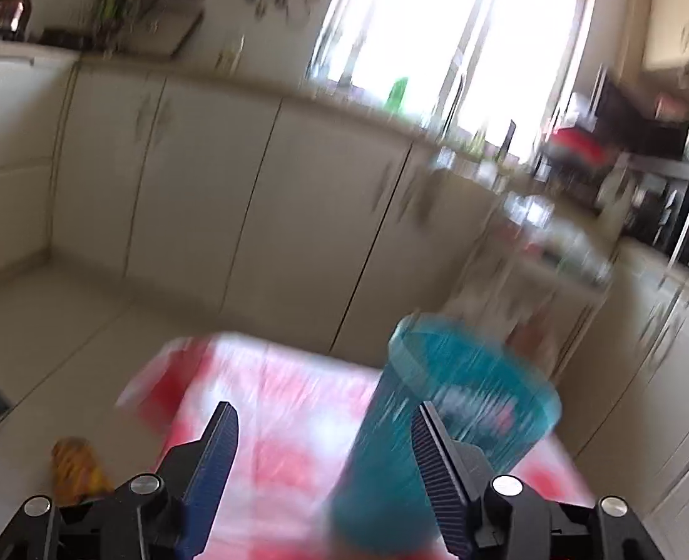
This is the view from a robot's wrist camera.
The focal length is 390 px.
Q1. Straight-line distance, pixel [179, 69] to pixel [431, 85]? Use millimeters.
A1. approx 1039 millimetres

Q2. Does pixel [179, 69] lie beyond 500 millimetres of the camera? Yes or no?
A2. yes

Q3. Pixel [473, 259] nearer to the lens than pixel [104, 549]? Yes or no?
A3. no

Q4. How far is pixel [473, 259] away from pixel [553, 73]? Use millimeters.
A4. approx 1234 millimetres

Q5. what is distance of pixel [561, 74] to the camera
Use millimeters.
A5. I'd estimate 1441 millimetres.

Q6. If I'm looking through this camera, how far away is pixel [553, 73]? Use millimeters.
A6. It's about 1456 millimetres away.

Q7. Distance from pixel [561, 74] to pixel [104, 549]? Use millimeters.
A7. Close to 2054 millimetres.

